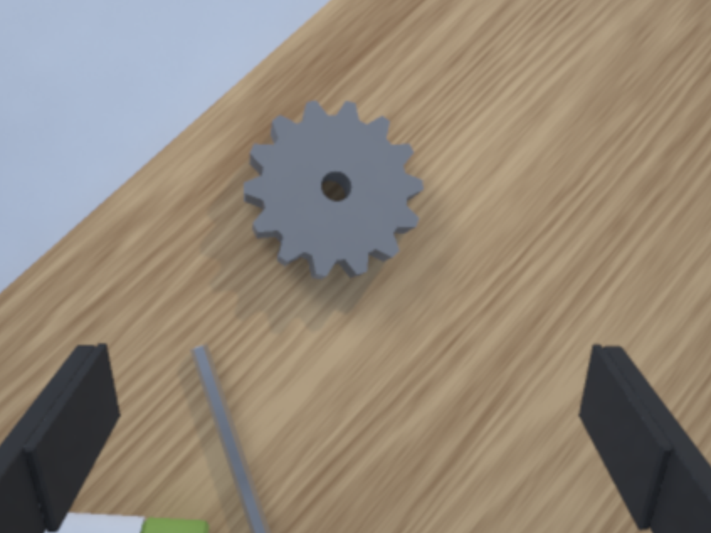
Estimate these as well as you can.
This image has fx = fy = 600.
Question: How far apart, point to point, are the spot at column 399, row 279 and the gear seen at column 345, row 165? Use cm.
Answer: about 3.2 cm

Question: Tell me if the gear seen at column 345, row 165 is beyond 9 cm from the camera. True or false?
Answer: true

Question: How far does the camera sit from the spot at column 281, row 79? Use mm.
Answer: about 154 mm

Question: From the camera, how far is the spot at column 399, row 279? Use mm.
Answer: about 153 mm

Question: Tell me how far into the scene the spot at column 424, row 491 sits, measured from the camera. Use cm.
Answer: about 14.8 cm

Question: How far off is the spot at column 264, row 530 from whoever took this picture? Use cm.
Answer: about 13.7 cm

